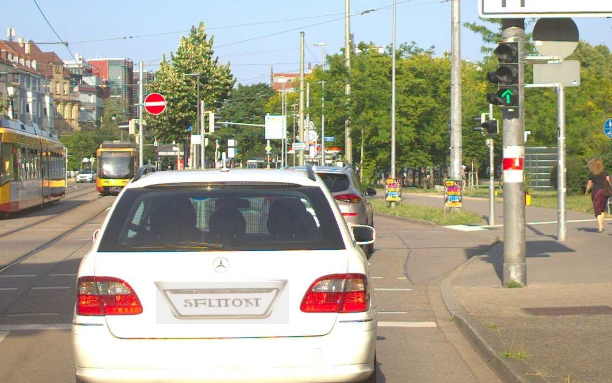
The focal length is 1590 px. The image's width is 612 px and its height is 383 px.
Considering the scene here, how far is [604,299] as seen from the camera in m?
17.6

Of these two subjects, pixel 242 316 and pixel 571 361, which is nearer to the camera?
pixel 242 316

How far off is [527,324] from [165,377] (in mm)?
6330

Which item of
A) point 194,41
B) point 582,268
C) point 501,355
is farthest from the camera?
point 194,41

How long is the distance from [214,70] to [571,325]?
43.5 m

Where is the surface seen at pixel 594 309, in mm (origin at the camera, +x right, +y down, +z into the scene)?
(2990, 1218, 16421)

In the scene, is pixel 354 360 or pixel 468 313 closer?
pixel 354 360

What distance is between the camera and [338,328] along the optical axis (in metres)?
8.40

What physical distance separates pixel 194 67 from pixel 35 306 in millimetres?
40188

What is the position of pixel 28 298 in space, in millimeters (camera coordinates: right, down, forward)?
(-3207, 1228, 18396)

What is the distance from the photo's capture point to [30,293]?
19.1 meters

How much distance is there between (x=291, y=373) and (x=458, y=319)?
7.83 metres

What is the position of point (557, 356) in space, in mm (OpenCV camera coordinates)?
(1839, 1197, 11587)

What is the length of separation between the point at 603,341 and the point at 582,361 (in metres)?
1.26

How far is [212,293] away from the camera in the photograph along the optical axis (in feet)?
27.2

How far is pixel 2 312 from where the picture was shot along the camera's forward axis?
16.7m

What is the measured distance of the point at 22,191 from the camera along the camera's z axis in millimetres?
51847

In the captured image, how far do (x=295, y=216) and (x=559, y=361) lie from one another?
3415 millimetres

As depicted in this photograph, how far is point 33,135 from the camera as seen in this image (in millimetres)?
53306

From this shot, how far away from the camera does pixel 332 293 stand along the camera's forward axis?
27.4 ft

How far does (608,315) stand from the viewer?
1562cm

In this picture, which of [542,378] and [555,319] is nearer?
[542,378]

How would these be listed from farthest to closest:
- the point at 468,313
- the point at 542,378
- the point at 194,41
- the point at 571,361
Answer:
the point at 194,41, the point at 468,313, the point at 571,361, the point at 542,378
